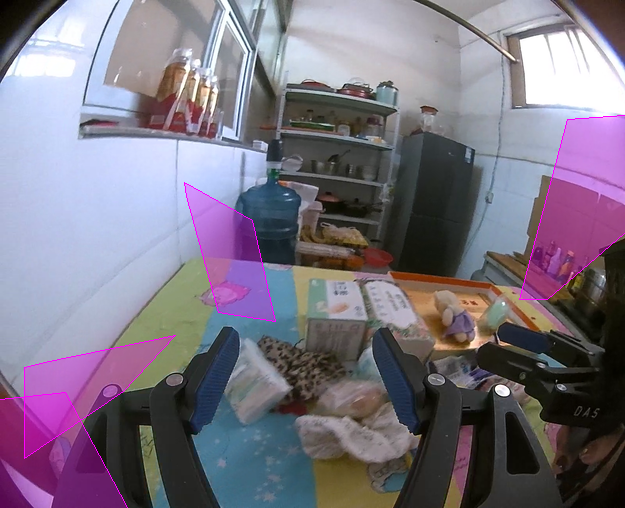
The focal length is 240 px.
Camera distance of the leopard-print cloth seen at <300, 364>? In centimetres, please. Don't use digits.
twenty-four centimetres

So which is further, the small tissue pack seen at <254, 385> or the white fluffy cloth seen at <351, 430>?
the small tissue pack

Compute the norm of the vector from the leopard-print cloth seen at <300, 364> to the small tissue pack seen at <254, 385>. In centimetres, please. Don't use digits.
six centimetres

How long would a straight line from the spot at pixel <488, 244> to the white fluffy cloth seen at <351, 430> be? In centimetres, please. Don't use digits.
two hundred twenty-three centimetres

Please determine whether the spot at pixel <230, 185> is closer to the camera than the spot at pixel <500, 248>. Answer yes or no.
yes

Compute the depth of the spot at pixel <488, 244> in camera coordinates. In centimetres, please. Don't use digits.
one hundred seventy centimetres

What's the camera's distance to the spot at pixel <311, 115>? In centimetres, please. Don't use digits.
one hundred ninety-three centimetres

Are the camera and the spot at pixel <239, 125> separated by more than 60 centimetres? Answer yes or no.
yes

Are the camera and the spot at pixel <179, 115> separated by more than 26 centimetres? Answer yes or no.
yes

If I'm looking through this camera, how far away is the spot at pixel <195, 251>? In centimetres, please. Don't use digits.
fifty-seven centimetres

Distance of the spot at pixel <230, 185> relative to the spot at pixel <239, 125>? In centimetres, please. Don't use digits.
forty-nine centimetres

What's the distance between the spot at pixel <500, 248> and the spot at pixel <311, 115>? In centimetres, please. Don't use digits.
two hundred six centimetres

